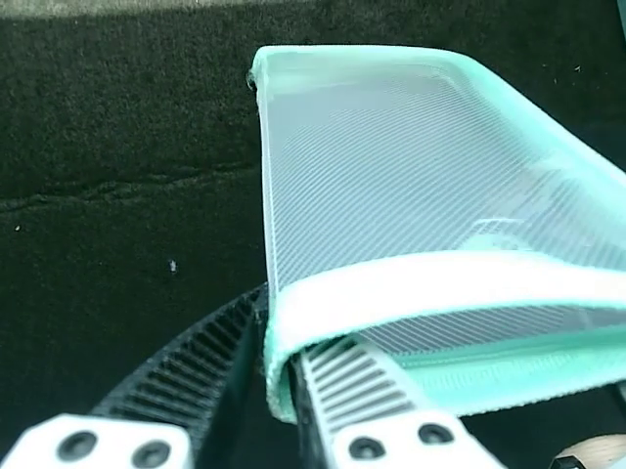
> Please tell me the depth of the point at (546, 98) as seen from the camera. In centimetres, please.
It's roughly 26.2 centimetres from the lens.
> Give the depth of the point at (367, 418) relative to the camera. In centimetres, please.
The point at (367, 418) sits about 8.0 centimetres away.
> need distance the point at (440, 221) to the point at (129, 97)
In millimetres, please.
roughly 186 millimetres
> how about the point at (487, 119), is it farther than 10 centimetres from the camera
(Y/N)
Y
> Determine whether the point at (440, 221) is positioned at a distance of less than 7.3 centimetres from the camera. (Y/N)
N
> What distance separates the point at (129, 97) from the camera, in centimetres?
It's roughly 25.2 centimetres from the lens.
